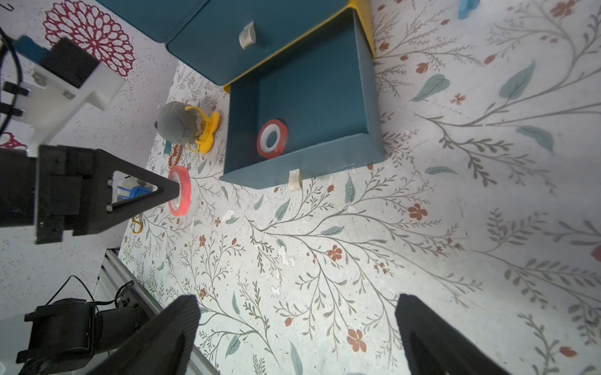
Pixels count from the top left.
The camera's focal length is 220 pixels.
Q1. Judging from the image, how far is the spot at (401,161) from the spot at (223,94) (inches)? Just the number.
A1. 14.8

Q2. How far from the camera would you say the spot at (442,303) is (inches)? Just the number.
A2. 6.9

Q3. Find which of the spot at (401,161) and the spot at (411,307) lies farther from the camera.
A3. spot at (401,161)

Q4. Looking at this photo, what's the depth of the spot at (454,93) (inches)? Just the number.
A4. 8.0

